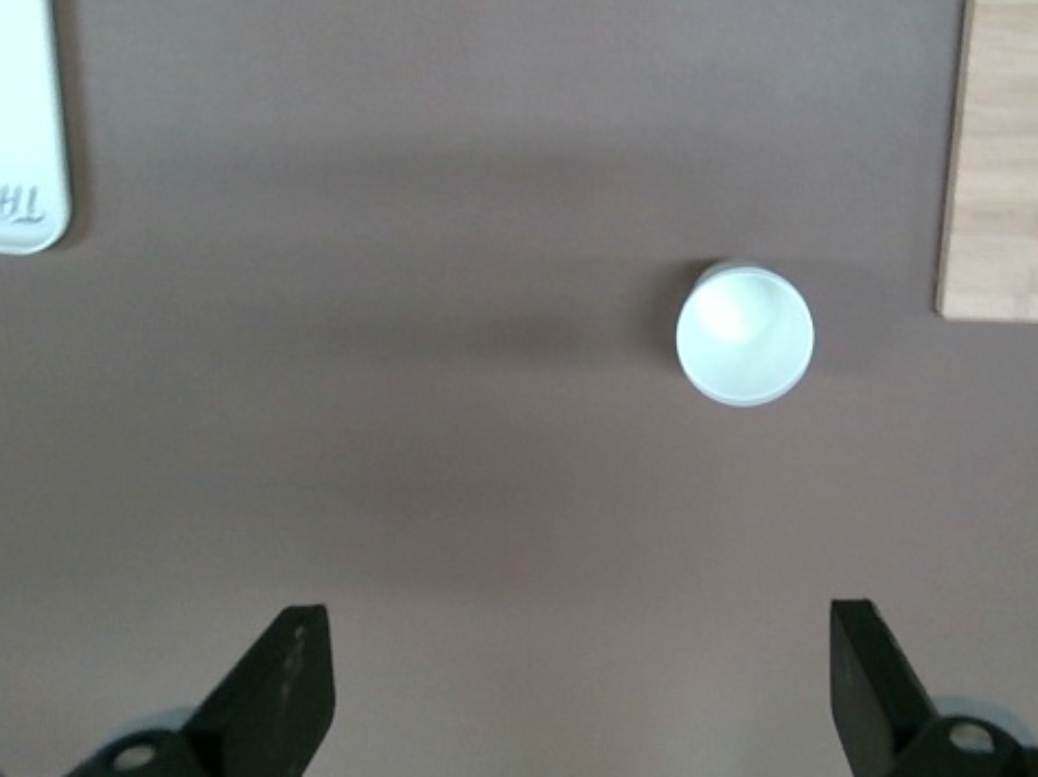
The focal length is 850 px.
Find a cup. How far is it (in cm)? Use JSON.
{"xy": [745, 335], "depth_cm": 50.8}
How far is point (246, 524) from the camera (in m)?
0.605
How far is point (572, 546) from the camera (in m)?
0.597
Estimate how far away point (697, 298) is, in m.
0.505
